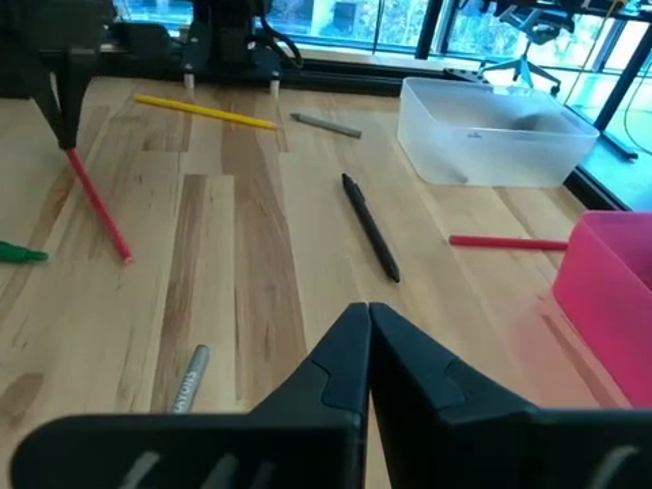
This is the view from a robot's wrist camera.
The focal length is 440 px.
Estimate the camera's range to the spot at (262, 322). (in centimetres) 28.3 cm
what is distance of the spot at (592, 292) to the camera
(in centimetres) 29.9 cm
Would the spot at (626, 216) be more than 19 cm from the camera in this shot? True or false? true
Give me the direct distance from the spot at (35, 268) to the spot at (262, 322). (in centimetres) 15.6 cm
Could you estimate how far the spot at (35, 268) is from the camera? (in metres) 0.291 m
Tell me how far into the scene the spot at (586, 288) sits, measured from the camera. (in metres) 0.307 m
